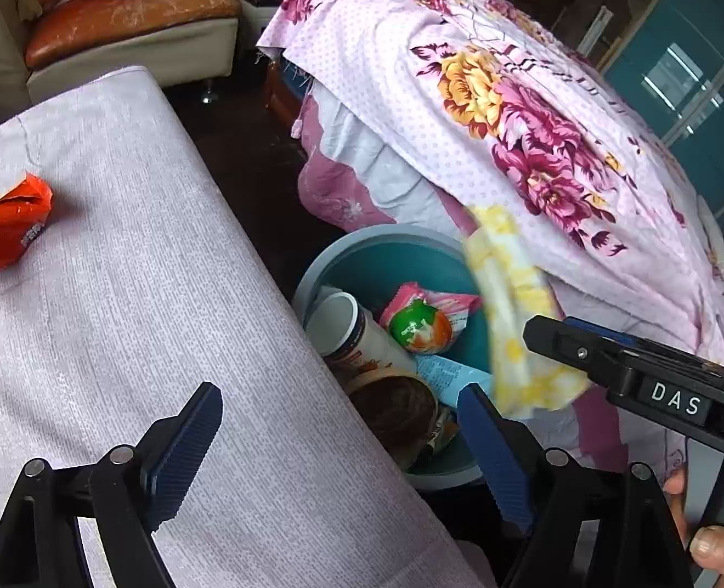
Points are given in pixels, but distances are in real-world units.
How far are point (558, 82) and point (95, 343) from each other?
1.828 feet

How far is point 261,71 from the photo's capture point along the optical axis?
1.111 meters

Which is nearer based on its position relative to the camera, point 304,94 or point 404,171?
point 404,171

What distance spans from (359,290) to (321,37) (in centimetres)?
41.9

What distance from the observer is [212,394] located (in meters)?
0.100

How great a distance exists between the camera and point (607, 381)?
11.1 centimetres

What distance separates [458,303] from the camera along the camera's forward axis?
1.128 ft

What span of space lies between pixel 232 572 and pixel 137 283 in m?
0.158

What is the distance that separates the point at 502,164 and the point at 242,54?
121.9cm

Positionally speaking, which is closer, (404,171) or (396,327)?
(396,327)

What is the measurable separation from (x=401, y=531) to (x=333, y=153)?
51.3 centimetres

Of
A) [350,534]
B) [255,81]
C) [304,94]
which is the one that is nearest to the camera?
[350,534]

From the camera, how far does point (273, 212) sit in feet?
2.815

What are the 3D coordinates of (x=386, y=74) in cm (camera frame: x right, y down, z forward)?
(3.6, -27.9, 36.5)

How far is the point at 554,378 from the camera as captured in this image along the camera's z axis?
161mm

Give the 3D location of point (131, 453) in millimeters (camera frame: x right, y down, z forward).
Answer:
(-58, 41, 63)

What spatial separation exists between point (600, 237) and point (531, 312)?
0.614 feet

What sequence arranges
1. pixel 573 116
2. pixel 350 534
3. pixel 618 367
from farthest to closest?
1. pixel 573 116
2. pixel 350 534
3. pixel 618 367

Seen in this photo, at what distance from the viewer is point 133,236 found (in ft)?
0.542

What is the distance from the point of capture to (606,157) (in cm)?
29.8

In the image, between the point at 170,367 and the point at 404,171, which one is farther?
the point at 404,171

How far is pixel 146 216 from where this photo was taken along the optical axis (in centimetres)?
17.3

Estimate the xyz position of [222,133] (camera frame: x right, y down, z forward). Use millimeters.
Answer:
(-441, -525, 932)
